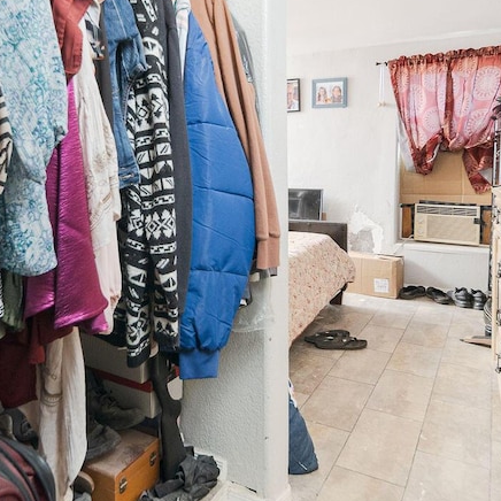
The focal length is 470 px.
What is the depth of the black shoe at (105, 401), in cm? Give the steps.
Edge pixels: (86, 371), (145, 420)
Real size across the line of sight ≈ 26.8 cm
Size in the image = √((145 - 86)² + (420 - 371)²) = 77 px
Distance = focal length · real size / size in the image = 470 · 26.8 / 77 = 163.6 cm
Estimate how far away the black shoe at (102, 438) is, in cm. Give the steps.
Edge pixels: (92, 419), (92, 461)
Real size across the line of sight ≈ 13.2 cm
Size in the image = 461 - 419 = 42 px
Distance = focal length · real size / size in the image = 470 · 13.2 / 42 = 147.7 cm
